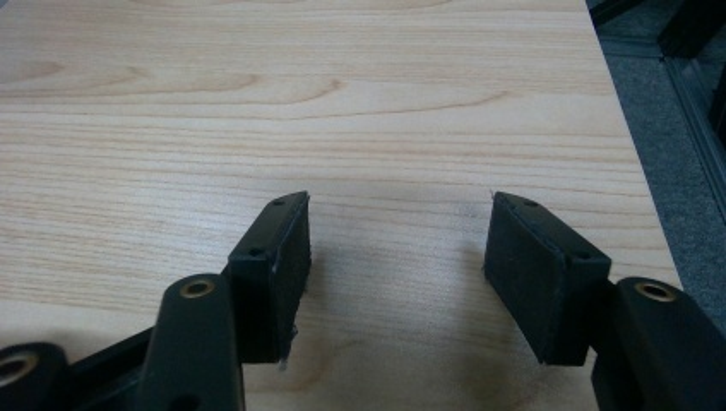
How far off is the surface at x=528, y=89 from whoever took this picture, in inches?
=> 5.8 inches
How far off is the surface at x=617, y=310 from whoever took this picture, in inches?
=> 2.5 inches
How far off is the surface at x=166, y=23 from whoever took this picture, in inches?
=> 6.8 inches
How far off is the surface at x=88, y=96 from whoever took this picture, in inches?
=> 5.9 inches
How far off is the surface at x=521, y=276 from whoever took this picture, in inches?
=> 3.1 inches
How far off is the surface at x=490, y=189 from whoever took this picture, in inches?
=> 4.9 inches
